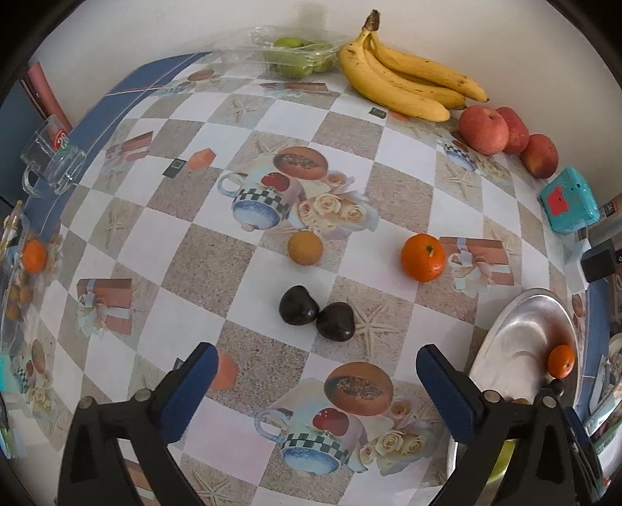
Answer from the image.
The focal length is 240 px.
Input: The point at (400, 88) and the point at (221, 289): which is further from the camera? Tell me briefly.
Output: The point at (400, 88).
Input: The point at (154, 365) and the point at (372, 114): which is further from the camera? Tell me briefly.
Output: The point at (372, 114).
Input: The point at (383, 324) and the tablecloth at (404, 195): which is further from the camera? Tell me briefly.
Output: The tablecloth at (404, 195).
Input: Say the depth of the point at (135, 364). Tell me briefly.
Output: Roughly 14.8cm.
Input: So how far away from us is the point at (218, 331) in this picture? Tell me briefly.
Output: It's roughly 16.4cm from the lens.
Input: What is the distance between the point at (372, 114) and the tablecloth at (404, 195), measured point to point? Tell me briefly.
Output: Around 12.4cm, point to point.
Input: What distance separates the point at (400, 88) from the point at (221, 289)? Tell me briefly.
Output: Around 31.1cm, point to point.
